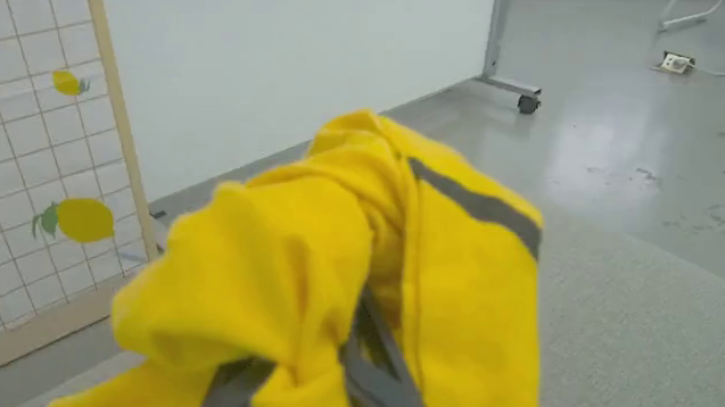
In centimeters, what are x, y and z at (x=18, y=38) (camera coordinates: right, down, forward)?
(-41.7, -20.4, 64.6)

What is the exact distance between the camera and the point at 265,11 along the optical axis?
3.649 feet

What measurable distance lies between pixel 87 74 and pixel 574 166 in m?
1.143

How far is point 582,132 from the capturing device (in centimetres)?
159.7

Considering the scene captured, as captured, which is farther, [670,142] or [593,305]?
[670,142]

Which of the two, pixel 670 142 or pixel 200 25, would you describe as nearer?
pixel 200 25

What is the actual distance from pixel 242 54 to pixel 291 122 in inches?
8.45

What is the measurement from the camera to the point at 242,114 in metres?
1.170

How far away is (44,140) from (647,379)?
73.2 centimetres

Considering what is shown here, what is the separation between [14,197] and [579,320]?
702 mm

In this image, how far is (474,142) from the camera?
5.039ft

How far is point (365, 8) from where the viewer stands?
130.5 centimetres

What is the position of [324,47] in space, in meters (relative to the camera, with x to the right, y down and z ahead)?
(-0.086, -0.345, 1.261)

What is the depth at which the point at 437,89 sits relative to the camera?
64.01 inches

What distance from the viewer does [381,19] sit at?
135.4 centimetres

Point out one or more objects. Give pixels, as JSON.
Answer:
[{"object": "garment", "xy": [271, 254]}]

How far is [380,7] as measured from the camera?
1338 millimetres
